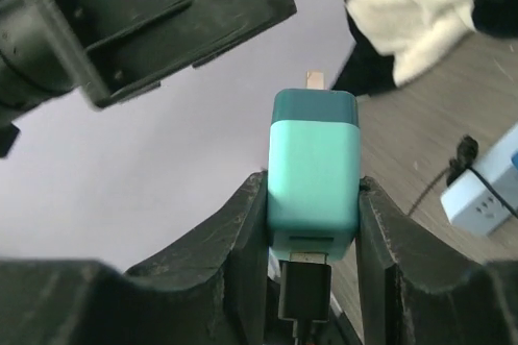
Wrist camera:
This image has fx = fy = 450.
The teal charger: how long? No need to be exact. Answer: about 5 cm
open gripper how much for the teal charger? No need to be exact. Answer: about 3 cm
